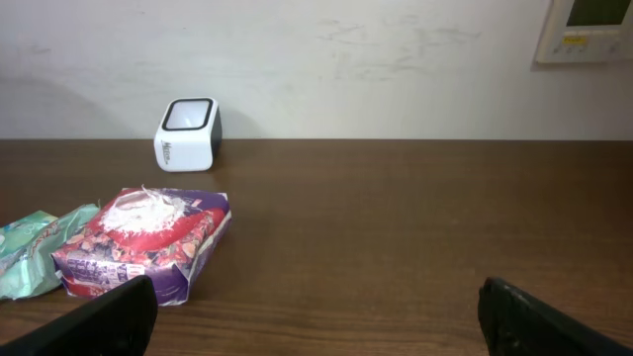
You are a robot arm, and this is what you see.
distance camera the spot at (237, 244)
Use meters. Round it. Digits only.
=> 0.37
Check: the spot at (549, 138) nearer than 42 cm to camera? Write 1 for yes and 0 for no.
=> 0
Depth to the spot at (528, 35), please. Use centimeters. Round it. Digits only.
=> 52
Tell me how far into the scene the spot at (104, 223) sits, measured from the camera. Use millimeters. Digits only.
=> 308
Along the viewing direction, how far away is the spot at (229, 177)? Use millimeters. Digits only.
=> 509
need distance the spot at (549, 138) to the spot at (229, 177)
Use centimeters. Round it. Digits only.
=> 59
